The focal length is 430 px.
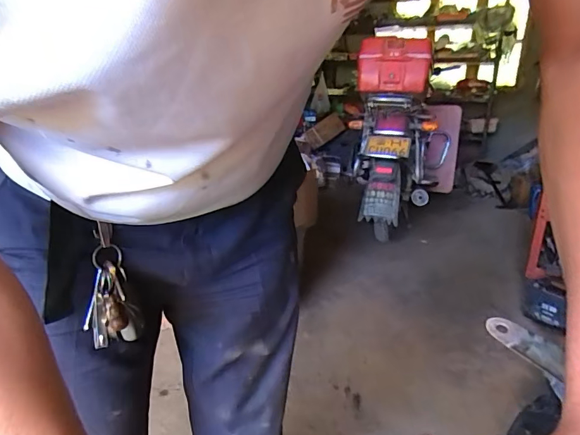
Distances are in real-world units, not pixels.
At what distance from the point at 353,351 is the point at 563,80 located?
152.2 cm

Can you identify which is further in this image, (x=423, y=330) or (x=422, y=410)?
(x=423, y=330)

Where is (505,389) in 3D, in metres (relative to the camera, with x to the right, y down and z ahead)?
(0.704, 0.564, 1.438)

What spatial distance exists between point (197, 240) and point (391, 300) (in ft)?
5.811

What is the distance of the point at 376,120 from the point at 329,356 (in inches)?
53.39

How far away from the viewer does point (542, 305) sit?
1884 mm

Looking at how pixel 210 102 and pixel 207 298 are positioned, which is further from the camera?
pixel 207 298

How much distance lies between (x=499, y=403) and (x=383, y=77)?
1.507 metres

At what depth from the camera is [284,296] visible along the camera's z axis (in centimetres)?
64.4

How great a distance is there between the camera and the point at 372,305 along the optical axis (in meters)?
2.067

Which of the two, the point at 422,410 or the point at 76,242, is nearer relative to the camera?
the point at 76,242

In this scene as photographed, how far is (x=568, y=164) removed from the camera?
0.961 ft

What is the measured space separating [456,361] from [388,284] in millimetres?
698

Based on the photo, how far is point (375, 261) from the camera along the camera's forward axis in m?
2.472

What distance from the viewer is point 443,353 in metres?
1.656

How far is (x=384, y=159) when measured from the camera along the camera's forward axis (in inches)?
93.86

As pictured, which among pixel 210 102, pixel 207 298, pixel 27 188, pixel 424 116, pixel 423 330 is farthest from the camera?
pixel 424 116

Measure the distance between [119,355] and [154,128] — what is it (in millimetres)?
373

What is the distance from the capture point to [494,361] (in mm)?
1557

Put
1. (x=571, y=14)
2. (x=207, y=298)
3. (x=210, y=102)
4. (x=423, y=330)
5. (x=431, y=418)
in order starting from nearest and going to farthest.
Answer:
(x=210, y=102) → (x=571, y=14) → (x=207, y=298) → (x=431, y=418) → (x=423, y=330)

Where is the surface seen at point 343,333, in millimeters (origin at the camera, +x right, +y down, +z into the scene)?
(222, 490, 1820)

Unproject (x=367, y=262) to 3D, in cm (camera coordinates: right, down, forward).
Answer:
(44.0, 25.8, 246.5)

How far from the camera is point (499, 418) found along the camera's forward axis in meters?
1.309
